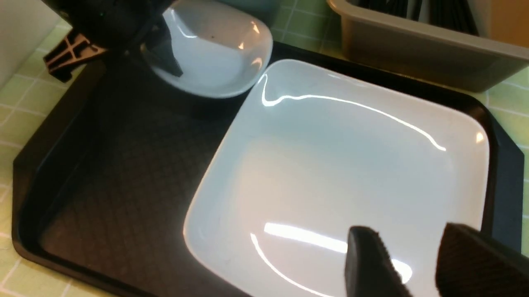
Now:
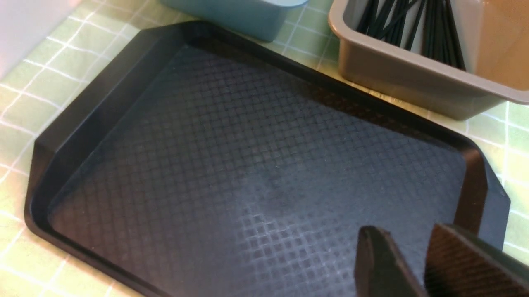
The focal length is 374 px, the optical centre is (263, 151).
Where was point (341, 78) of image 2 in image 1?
[346, 59]
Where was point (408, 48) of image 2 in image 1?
[415, 18]
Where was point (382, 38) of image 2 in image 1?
[387, 12]
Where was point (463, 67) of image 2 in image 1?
[476, 33]
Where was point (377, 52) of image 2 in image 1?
[382, 26]
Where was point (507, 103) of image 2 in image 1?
[528, 68]
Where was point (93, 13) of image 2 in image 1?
hidden
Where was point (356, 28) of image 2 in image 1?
[357, 3]
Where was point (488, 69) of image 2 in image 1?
[504, 34]
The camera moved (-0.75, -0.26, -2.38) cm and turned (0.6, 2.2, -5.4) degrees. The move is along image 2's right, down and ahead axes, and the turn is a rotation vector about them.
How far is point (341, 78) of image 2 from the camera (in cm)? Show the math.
Match in image 1: (346, 59)
Lens distortion: small
Without the rotation = (346, 59) rotated by (-0.6, -2.2, 5.4) degrees = (339, 71)
Parallax in y = 71 - 78 = -7 px, too small to triangulate
Depth by eye ≈ 45.4 cm
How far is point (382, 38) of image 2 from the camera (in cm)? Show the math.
Match in image 1: (387, 12)
Lens distortion: small
Without the rotation = (387, 12) rotated by (-0.6, -2.2, 5.4) degrees = (383, 30)
Parallax in y = 30 - 38 = -8 px, too small to triangulate
Depth by eye ≈ 49.0 cm
